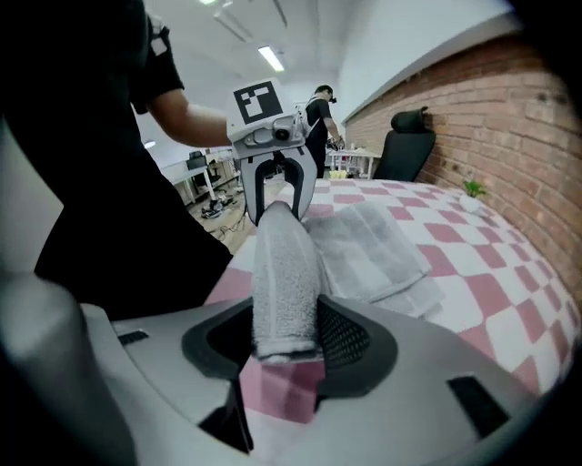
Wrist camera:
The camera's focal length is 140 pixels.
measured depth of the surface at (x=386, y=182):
42.8 centimetres
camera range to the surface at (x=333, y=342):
7.0 centimetres
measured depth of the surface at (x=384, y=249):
16.0 centimetres
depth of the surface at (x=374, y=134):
139.3 centimetres
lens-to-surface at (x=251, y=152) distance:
17.3 centimetres
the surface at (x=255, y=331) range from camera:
7.4 centimetres
